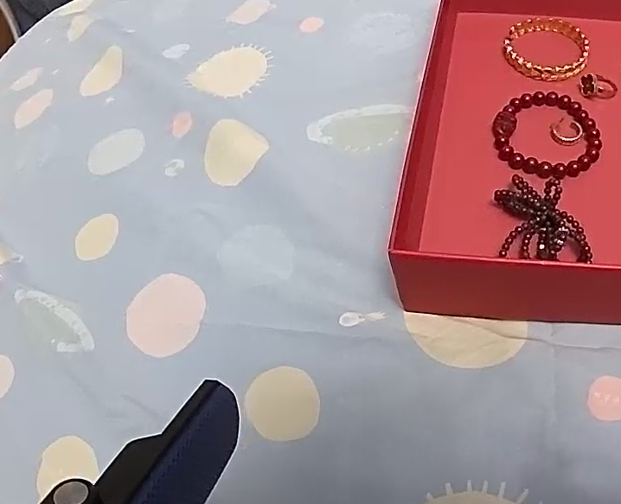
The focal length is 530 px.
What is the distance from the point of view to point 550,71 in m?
0.281

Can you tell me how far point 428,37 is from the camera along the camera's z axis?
337 mm

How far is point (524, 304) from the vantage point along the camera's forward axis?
200 millimetres

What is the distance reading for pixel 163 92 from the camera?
1.214ft

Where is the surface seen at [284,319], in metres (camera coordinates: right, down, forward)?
(-0.012, 0.031, 0.247)

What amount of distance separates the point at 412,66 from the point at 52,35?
42.1 cm

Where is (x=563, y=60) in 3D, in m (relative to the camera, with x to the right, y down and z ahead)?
(0.155, -0.122, 0.293)

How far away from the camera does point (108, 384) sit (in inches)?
9.96

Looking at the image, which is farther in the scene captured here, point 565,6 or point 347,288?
point 565,6

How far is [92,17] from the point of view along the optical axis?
49.2 centimetres

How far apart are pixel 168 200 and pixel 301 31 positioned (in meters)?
0.166

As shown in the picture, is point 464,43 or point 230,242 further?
point 464,43

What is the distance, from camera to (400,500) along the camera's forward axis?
19.2cm

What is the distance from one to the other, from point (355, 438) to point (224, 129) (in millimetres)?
199

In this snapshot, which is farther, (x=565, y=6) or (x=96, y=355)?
(x=565, y=6)

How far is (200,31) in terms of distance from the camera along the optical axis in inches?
16.41
